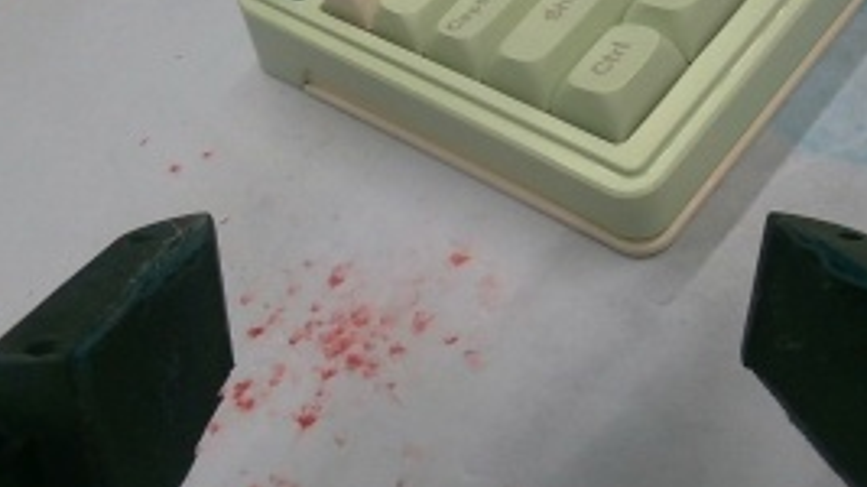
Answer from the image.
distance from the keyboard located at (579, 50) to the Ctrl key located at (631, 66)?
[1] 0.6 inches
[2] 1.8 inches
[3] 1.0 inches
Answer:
1
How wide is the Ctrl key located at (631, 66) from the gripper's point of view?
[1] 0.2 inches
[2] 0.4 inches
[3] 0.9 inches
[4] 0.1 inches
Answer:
3
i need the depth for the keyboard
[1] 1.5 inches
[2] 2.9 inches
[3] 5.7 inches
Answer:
3
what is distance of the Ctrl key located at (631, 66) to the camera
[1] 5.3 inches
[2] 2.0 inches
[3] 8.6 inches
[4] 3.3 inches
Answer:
1
